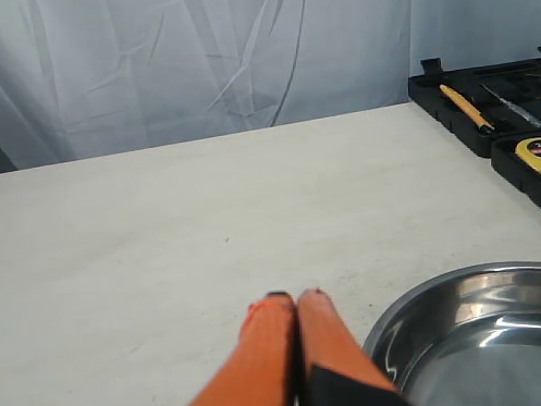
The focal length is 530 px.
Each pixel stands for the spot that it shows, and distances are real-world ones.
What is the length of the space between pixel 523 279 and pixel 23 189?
0.559 m

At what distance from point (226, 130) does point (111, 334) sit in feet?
1.525

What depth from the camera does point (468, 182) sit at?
22.02 inches

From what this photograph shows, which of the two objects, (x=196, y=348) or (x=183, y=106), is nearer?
(x=196, y=348)

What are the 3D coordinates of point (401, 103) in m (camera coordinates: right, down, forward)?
(0.193, -0.147, 0.785)

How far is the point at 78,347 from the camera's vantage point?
40.7 centimetres

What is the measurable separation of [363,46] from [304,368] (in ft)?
2.453

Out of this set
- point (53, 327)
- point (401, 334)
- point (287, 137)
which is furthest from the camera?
point (287, 137)

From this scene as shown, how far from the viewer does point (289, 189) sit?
58.7 centimetres

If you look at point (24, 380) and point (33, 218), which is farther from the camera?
point (33, 218)

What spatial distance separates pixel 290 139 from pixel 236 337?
14.36 inches

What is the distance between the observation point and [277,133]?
0.735 meters

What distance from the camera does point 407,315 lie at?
33.7 centimetres

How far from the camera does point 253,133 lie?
744 millimetres

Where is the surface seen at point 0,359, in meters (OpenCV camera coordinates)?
(-0.197, 0.115, 0.406)

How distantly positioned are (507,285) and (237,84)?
1.748ft

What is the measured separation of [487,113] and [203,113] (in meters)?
0.399

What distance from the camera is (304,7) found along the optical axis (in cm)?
73.9

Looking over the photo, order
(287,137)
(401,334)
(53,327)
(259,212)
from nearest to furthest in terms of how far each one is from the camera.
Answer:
(401,334)
(53,327)
(259,212)
(287,137)

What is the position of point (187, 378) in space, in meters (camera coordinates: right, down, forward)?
(-0.056, 0.118, 0.369)

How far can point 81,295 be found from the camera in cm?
46.3

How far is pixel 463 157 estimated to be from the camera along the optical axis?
0.611 meters

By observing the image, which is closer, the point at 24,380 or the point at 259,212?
the point at 24,380
